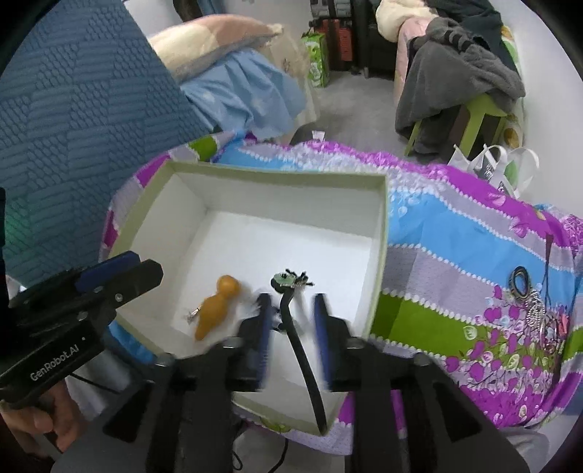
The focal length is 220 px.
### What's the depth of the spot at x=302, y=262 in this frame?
25.0 cm

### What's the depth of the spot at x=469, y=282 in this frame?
19.6 cm

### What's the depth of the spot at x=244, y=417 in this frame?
18.6 cm

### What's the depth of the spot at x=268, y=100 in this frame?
43.9 cm

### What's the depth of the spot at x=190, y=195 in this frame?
27.5 cm

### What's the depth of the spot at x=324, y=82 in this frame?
110.2 cm

